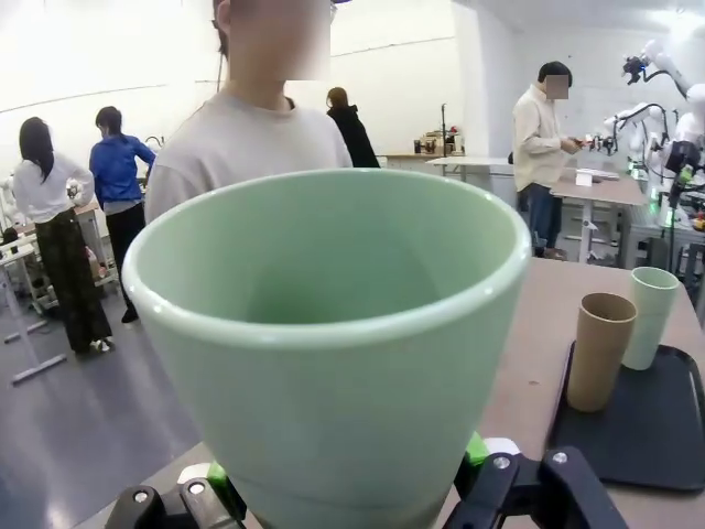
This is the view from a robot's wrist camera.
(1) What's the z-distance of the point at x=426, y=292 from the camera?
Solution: The point at x=426, y=292 is at a depth of 11 centimeters.
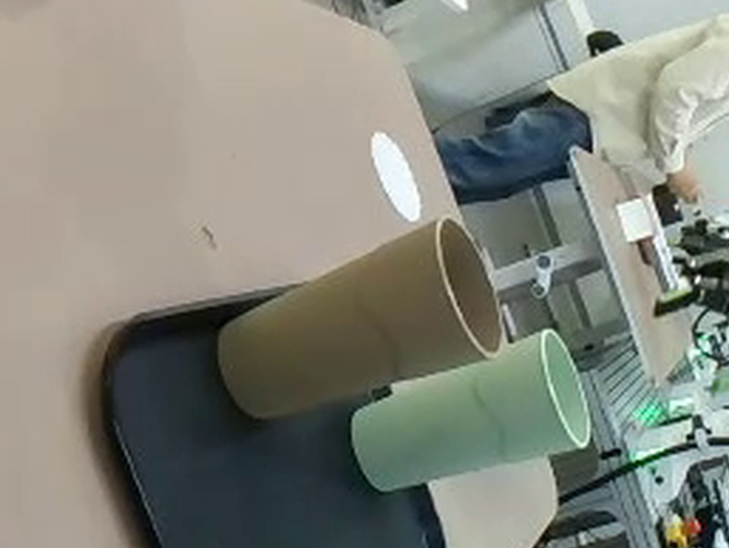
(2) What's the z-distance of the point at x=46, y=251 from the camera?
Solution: The point at x=46, y=251 is at a depth of 52 centimeters.
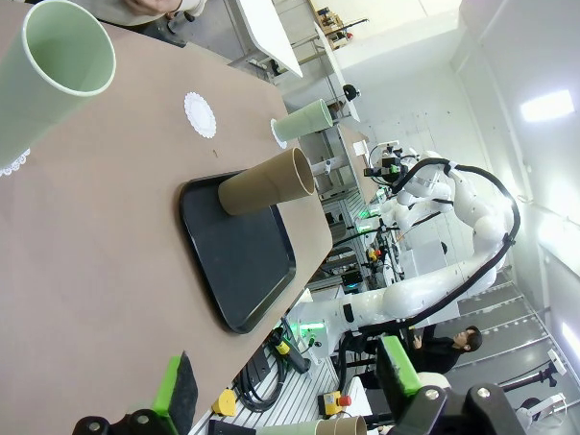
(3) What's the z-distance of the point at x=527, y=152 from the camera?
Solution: The point at x=527, y=152 is at a depth of 321 centimeters.
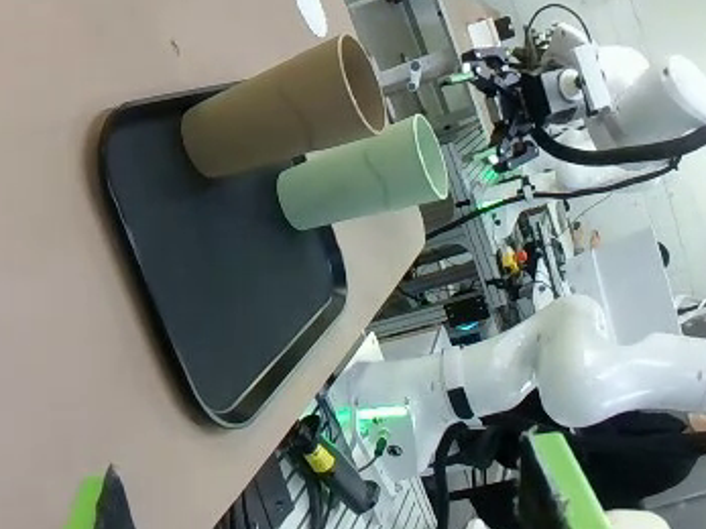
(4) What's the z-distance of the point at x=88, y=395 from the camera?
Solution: The point at x=88, y=395 is at a depth of 43 centimeters.
